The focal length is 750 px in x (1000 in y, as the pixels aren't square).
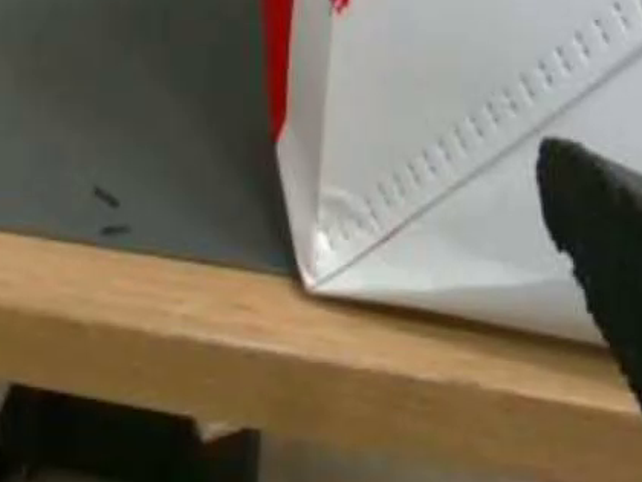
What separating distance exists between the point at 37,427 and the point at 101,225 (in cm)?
108.5

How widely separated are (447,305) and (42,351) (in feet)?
0.46

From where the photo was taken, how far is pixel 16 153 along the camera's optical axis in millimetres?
316

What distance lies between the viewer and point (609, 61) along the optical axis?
0.23 meters

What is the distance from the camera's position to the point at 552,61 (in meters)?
0.23

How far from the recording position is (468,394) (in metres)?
0.26

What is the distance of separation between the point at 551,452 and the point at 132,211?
162 millimetres

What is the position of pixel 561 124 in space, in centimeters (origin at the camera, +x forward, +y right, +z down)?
(23.5, 6.9, -2.6)

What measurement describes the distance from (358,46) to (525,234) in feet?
0.22

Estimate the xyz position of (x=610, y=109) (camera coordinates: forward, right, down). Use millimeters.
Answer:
(232, 81, -29)

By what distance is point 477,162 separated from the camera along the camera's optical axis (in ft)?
0.79

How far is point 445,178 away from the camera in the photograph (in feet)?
0.80

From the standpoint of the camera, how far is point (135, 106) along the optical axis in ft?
1.21

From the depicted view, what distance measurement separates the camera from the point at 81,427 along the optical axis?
126.6 centimetres

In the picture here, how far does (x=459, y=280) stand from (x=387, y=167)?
3.5 cm

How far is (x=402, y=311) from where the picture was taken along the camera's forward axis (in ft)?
0.88

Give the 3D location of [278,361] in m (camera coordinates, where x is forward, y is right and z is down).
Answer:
(0.253, -0.015, 0.030)

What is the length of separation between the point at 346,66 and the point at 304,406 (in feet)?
0.28
